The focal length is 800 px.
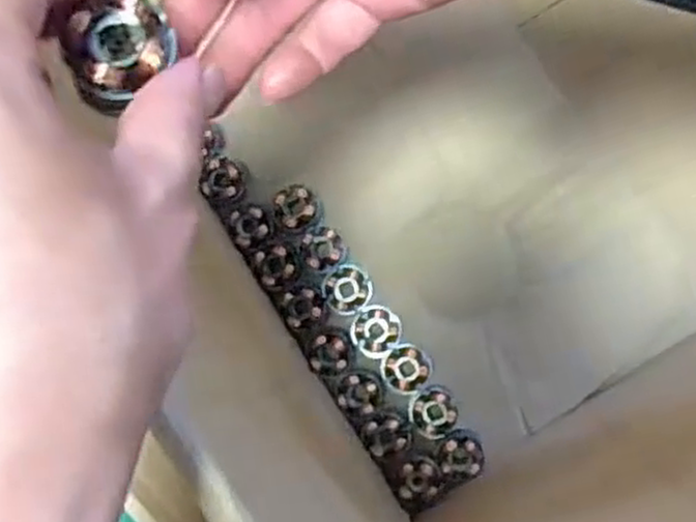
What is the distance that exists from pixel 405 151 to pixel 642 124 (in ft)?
0.49

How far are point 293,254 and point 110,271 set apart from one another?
33.2cm

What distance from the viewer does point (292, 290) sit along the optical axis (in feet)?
1.60

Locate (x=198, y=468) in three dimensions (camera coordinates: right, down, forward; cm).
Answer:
(-4.2, 5.8, 22.1)

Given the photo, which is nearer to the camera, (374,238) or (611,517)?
(611,517)

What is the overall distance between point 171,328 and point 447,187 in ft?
1.18

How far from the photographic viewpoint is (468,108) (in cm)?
50.9

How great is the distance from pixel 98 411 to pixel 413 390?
0.34 metres

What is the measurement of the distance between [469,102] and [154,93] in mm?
335

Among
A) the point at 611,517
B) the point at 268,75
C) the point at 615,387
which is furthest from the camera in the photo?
the point at 615,387

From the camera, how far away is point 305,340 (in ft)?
1.60

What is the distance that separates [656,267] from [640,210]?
0.121ft

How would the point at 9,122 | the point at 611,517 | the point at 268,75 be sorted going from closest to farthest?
the point at 9,122, the point at 268,75, the point at 611,517

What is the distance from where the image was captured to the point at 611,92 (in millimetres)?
497

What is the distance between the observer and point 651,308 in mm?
497

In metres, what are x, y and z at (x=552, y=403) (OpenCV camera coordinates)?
(0.125, 0.087, 0.487)

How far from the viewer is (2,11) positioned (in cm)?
15.9

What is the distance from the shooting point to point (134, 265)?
0.540ft

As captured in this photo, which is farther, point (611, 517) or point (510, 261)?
point (510, 261)

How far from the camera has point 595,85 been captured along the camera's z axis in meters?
0.50

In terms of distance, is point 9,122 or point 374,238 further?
point 374,238

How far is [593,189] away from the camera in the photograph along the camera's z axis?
1.646 ft

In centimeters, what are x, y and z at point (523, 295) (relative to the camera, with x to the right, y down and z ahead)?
(11.1, 2.2, 50.4)
